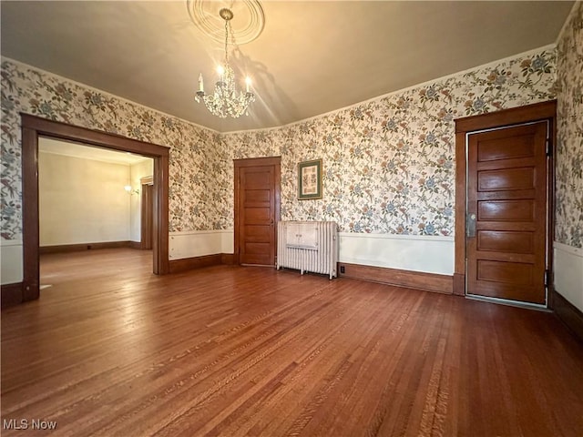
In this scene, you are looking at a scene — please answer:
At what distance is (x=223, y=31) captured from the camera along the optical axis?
7.66 ft

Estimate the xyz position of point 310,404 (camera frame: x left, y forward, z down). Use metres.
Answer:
(-0.10, 1.28, 0.97)

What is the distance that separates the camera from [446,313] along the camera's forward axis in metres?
2.50

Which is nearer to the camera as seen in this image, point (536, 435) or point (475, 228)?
point (536, 435)

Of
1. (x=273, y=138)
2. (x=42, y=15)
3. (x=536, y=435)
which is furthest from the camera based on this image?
(x=273, y=138)

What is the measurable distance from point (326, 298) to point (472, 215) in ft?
6.66

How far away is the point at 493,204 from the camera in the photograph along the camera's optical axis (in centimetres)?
287

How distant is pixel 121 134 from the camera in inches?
145

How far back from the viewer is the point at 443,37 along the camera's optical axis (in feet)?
7.96

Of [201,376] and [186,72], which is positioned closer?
[201,376]

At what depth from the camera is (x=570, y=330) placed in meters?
2.09

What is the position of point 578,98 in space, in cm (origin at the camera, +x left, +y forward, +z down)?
(-242, 208, -101)

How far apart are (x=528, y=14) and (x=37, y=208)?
216 inches

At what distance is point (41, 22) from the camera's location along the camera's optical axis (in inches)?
88.0

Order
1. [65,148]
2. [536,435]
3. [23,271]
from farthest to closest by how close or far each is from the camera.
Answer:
1. [65,148]
2. [23,271]
3. [536,435]

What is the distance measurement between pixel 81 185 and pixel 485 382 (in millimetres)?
9296

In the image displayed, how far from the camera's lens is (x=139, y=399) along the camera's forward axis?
1.31 metres

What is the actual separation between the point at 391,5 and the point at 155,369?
10.6 ft

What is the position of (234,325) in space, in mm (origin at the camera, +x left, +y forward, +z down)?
(512, 2217, 963)

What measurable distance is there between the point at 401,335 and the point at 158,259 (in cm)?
385

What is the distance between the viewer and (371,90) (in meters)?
3.45

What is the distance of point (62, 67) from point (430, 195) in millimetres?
4779

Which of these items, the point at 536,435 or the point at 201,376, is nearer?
the point at 536,435
